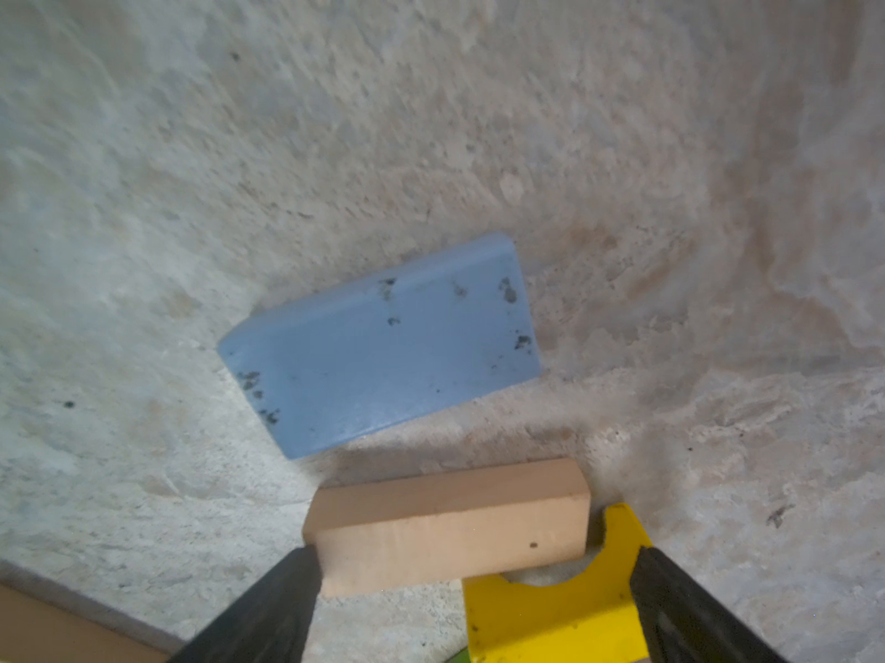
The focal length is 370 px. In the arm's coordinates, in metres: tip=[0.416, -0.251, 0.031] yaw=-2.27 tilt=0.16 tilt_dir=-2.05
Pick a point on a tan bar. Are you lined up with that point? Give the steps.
Tan bar: pixel (447, 528)
Spot straight below the gripper: (468, 540)
Gap right in the image ≈ -0.005 m
Gap up in the image ≈ 0.005 m
Image right, in the arm's axes = (cos(yaw), sin(yaw)) = (cos(-2.27), sin(-2.27)) = (-0.644, -0.765)
Image up, in the arm's axes = (-sin(yaw), cos(yaw)) = (0.765, -0.644)
Move = gap right × image right + gap up × image up = -0.005 × (-0.644, -0.765) + 0.005 × (0.765, -0.644) = (0.007, 0.001) m
Target = tip + move = (0.416, -0.251) + (0.007, 0.001) = (0.423, -0.250) m
Distance to move = √(0.007² + 0.001²) = 0.007 m
Lined up (within 0.02 m)? 0.007 < 0.02, so yes
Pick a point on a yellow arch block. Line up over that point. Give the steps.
Yellow arch block: pixel (562, 614)
Spot straight below the gripper: (468, 540)
Gap right in the image ≈ 0.024 m
Gap up in the image ≈ -0.016 m
Image right, in the arm's axes = (cos(yaw), sin(yaw)) = (cos(-2.27), sin(-2.27)) = (-0.644, -0.765)
Image up, in the arm's axes = (-sin(yaw), cos(yaw)) = (0.765, -0.644)
Move = gap right × image right + gap up × image up = 0.024 × (-0.644, -0.765) + (-0.016) × (0.765, -0.644) = (-0.028, -0.008) m
Target = tip + move = (0.416, -0.251) + (-0.028, -0.008) = (0.388, -0.259) m
Distance to move = √((-0.028)² + (-0.008)²) = 0.029 m
Lined up before the move (within 0.02 m)? 0.029 ≥ 0.02, so no
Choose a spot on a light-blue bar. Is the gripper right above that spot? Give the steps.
Light-blue bar: pixel (378, 344)
Spot straight below the gripper: (468, 540)
Gap right in the image ≈ -0.018 m
Gap up in the image ≈ 0.055 m
Image right, in the arm's axes = (cos(yaw), sin(yaw)) = (cos(-2.27), sin(-2.27)) = (-0.644, -0.765)
Image up, in the arm's axes = (-sin(yaw), cos(yaw)) = (0.765, -0.644)
Move = gap right × image right + gap up × image up = -0.018 × (-0.644, -0.765) + 0.055 × (0.765, -0.644) = (0.054, -0.022) m
Target = tip + move = (0.416, -0.251) + (0.054, -0.022) = (0.470, -0.273) m
Distance to move = √(0.054² + (-0.022)²) = 0.058 m
Lined up (within 0.02 m)? 0.058 ≥ 0.02, so no
